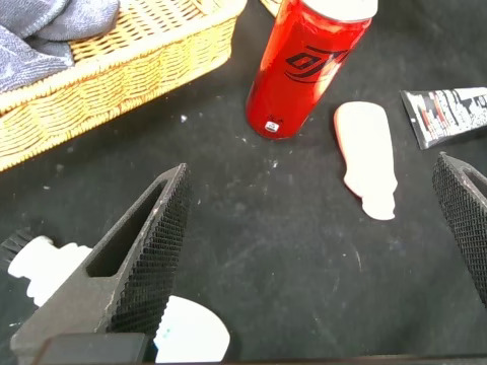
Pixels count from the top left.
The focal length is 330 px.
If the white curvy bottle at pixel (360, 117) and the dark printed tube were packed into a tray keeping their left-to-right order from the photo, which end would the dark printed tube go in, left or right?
Right.
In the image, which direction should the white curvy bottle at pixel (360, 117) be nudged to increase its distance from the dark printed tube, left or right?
Left.
